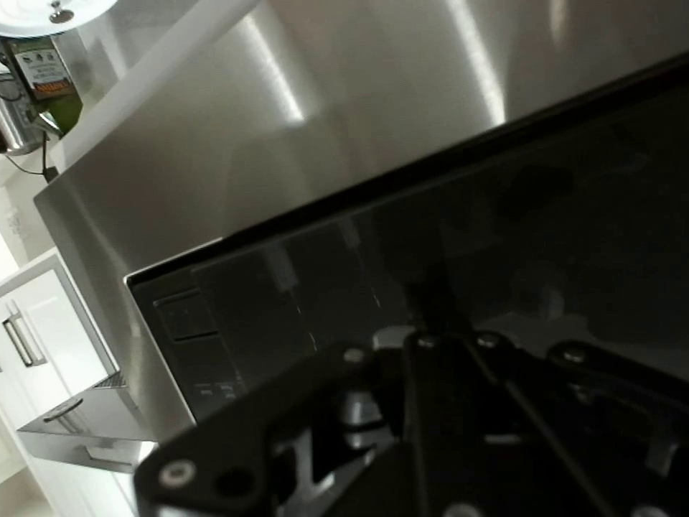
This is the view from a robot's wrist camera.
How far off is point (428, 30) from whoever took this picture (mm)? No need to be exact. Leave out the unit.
159
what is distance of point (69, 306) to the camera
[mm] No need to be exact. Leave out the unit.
1148
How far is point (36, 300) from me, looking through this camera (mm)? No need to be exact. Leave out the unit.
1237
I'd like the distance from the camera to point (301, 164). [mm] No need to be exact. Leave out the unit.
208
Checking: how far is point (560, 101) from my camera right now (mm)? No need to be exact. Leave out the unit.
147
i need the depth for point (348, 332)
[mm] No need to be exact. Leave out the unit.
225
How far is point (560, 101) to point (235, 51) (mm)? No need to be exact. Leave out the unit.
124
